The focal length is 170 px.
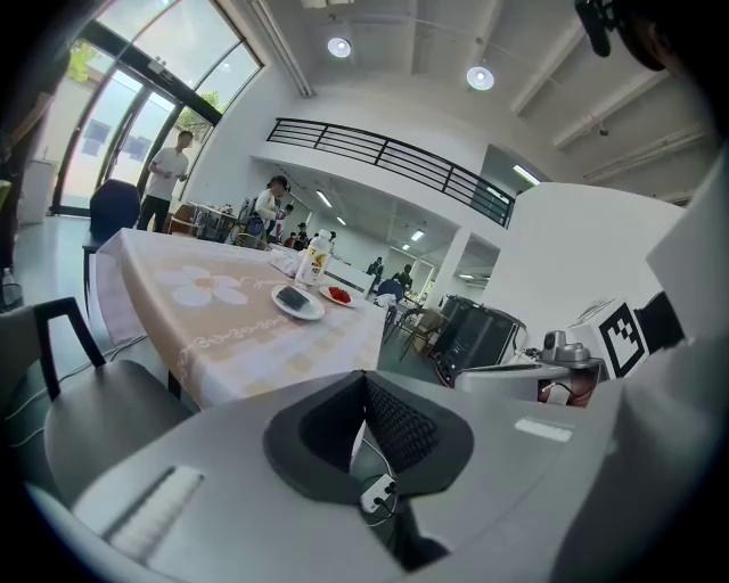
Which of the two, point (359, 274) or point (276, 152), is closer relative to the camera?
point (359, 274)

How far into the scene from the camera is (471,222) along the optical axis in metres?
2.881

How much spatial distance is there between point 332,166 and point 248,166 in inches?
84.67

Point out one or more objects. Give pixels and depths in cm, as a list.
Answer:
- dark-item plate (296, 300): 34.9 cm

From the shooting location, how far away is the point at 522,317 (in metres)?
1.846

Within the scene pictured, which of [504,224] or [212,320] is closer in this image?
[212,320]

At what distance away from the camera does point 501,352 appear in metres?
1.508

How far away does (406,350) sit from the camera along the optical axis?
2.257 meters

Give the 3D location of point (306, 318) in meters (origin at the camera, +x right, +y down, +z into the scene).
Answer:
(-0.108, 0.058, 0.315)

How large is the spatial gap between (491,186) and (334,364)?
4443 millimetres

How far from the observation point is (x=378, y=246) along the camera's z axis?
16.231ft

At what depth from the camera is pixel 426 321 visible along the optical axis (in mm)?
2218

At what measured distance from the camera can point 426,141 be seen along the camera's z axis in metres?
2.916

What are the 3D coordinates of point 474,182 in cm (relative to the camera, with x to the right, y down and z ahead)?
(231.9, -222.0, 292.8)

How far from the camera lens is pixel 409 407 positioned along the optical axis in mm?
66

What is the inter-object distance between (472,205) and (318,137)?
3.724 m

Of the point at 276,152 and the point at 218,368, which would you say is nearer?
the point at 218,368

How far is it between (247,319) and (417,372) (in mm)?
1976
